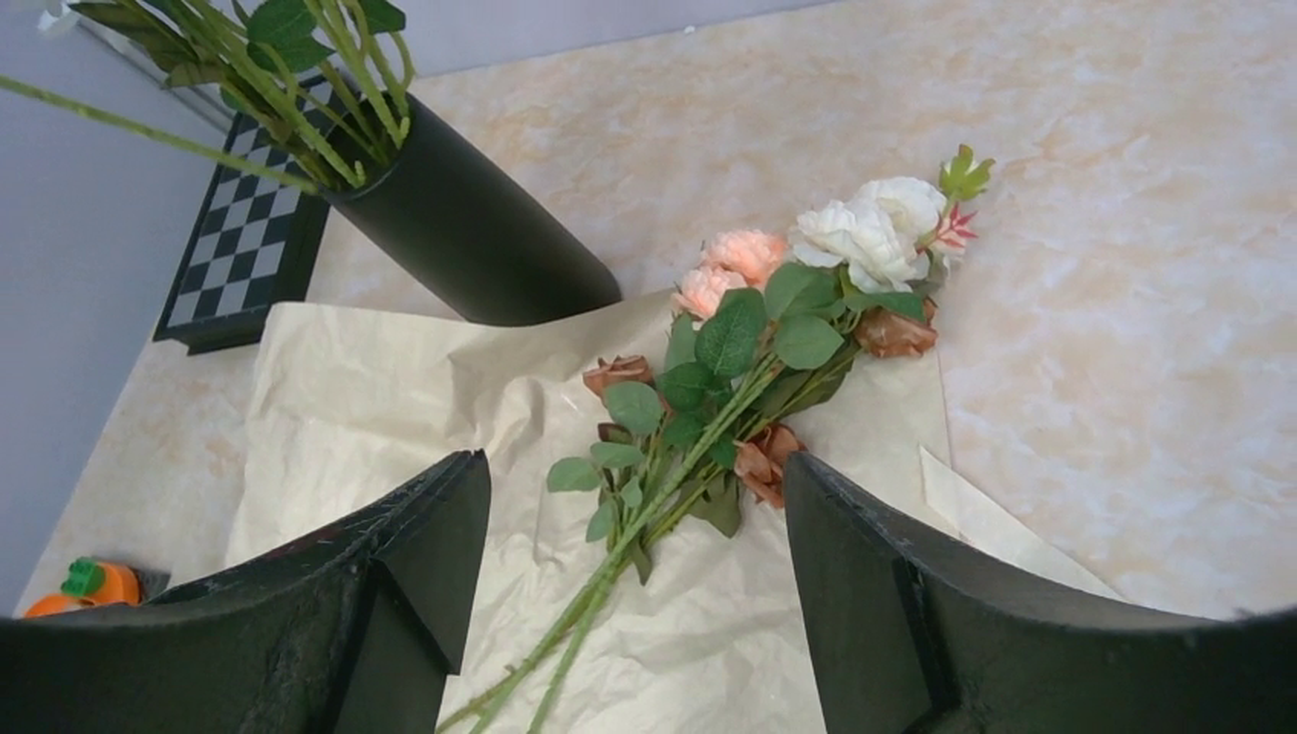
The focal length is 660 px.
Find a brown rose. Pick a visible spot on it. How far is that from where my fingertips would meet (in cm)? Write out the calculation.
Where the fingertips would meet: pixel (631, 463), depth: about 14.9 cm
Brown rose: pixel (763, 454), depth: about 37.5 cm
Forward = object depth - fingertip depth = 37.5 - 14.9 = 22.6 cm
Right of the fingertips: about 6.9 cm
Down from the fingertips: about 2.7 cm
Total distance = sqrt(forward^2 + right^2 + down^2) = sqrt(22.6^2 + 6.9^2 + 2.7^2) = 23.8 cm
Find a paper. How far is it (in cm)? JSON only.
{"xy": [389, 389], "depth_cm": 47.8}
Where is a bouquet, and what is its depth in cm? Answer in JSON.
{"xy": [808, 298], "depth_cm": 37.5}
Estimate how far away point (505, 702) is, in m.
0.415
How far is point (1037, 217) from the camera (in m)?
0.404
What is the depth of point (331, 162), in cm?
31.4
